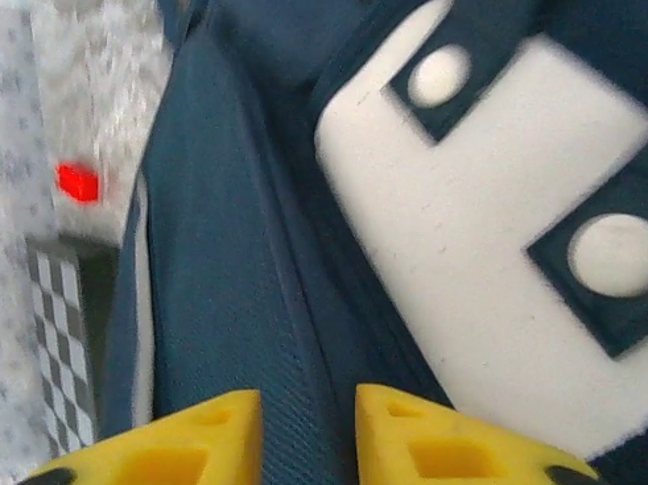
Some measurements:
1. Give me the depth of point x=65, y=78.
56.1 cm
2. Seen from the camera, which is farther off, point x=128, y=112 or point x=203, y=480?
point x=128, y=112
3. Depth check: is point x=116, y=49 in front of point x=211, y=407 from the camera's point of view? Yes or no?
no
